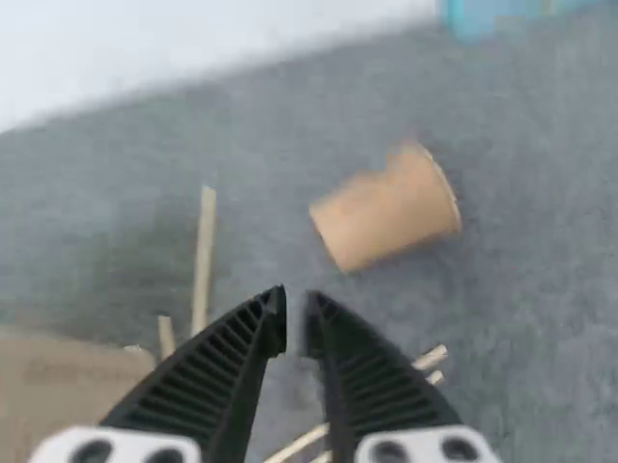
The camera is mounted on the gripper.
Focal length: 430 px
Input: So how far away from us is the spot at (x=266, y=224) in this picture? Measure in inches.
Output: 13.9 in.
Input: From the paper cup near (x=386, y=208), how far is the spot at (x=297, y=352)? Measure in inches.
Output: 4.8 in.
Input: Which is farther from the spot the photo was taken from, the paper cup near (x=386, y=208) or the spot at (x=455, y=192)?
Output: The spot at (x=455, y=192).
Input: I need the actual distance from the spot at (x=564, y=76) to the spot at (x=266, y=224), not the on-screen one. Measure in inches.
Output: 11.6 in.
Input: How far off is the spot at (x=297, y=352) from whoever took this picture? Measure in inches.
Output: 12.3 in.
